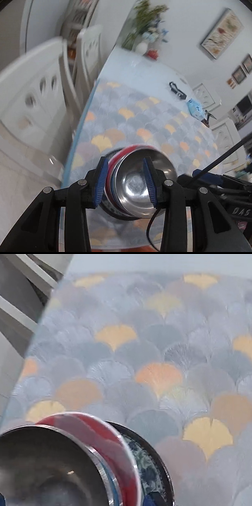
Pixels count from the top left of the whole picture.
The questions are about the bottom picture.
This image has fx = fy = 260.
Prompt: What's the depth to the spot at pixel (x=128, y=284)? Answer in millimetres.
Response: 416 mm.

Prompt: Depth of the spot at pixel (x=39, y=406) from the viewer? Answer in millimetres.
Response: 310 mm.

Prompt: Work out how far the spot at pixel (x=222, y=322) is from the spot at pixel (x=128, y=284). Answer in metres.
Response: 0.166 m.

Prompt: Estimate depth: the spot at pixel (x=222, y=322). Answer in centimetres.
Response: 34.9 cm.

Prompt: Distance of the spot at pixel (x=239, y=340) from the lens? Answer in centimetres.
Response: 32.9 cm.

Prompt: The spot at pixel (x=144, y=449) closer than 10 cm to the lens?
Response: No.

